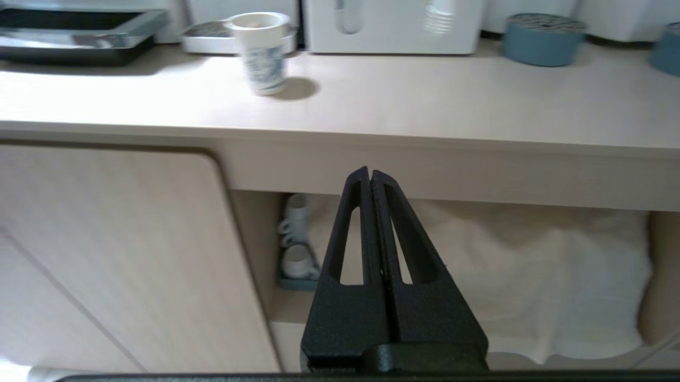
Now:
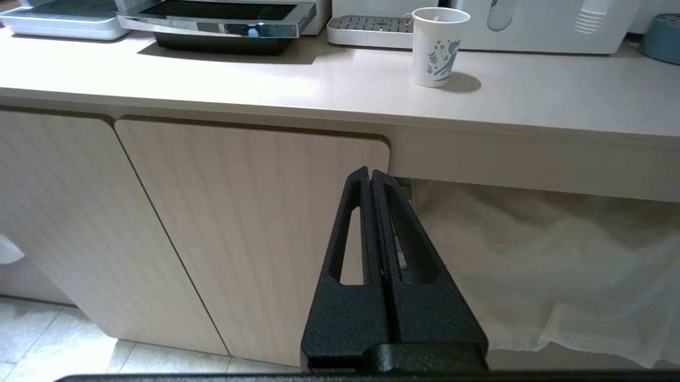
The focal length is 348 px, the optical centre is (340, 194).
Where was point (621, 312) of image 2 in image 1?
[513, 311]
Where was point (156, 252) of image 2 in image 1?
[28, 277]
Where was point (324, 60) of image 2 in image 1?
[170, 69]
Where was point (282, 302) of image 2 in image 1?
[176, 319]
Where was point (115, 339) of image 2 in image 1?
[28, 367]
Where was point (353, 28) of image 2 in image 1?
[207, 36]
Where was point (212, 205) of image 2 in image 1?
[64, 226]
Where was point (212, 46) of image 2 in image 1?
[52, 59]
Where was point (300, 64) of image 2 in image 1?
[142, 75]
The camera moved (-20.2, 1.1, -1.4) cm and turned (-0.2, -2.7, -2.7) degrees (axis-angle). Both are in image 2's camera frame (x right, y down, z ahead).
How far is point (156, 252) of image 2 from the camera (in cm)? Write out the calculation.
In image 1: (28, 277)
Lens distortion: small
Without the rotation = (28, 277) rotated by (0.2, 2.7, 2.7) degrees = (53, 259)
Shift in x = 53 − 156 = -103 px
Pixels from centre = 53 − 340 = -287 px
Depth = (focal length × move right − pixels from centre × move ahead) / shift = (348 × (-20.2) − (-287) × (-1.4)) / (-103) = (-7029.6 − 401.8) / (-103) = -7431.4 / (-103) = 72.1 cm
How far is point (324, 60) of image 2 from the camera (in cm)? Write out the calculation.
In image 1: (170, 69)
Lens distortion: small
Without the rotation = (170, 69) rotated by (0.2, 2.7, 2.7) degrees = (196, 63)
Shift in x = 196 − 324 = -128 px
Pixels from centre = 196 − 340 = -144 px
Depth = (focal length × move right − pixels from centre × move ahead) / shift = (348 × (-20.2) − (-144) × (-1.4)) / (-128) = (-7029.6 − 201.6) / (-128) = -7231.2 / (-128) = 56.5 cm
